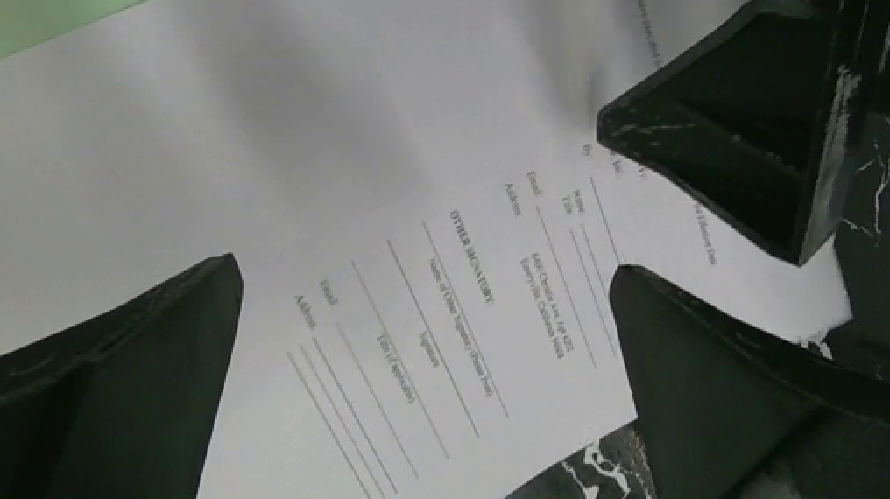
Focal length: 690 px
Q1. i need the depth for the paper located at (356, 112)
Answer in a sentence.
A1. The camera sees the paper located at (356, 112) at a depth of 21.3cm.

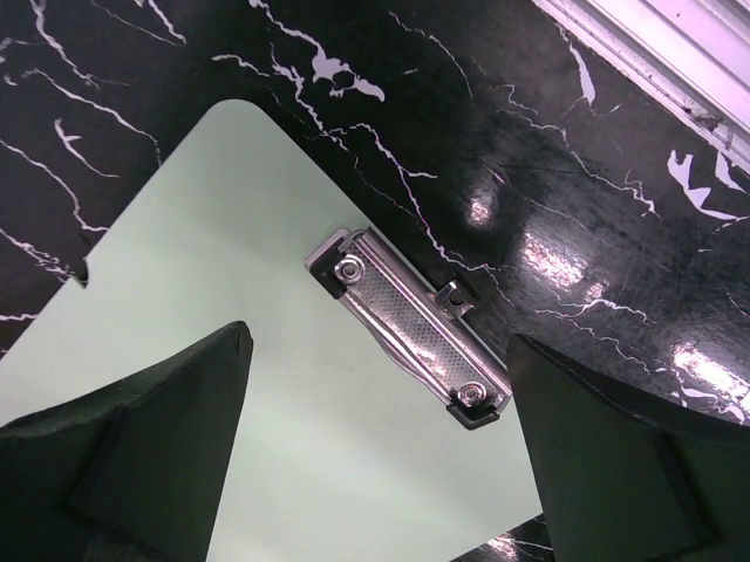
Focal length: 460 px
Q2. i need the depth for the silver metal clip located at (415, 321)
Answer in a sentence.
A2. The camera sees the silver metal clip located at (415, 321) at a depth of 18.3cm.

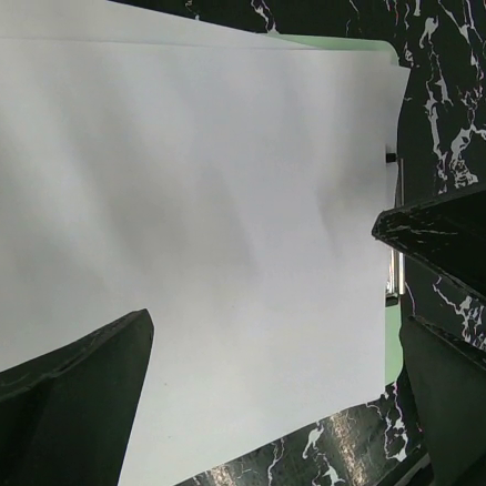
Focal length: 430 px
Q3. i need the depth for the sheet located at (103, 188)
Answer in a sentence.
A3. The camera sees the sheet located at (103, 188) at a depth of 18.2cm.

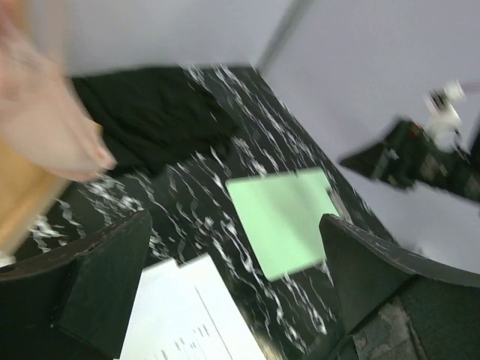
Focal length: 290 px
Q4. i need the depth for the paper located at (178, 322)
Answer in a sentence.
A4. The camera sees the paper located at (178, 322) at a depth of 44.1cm.

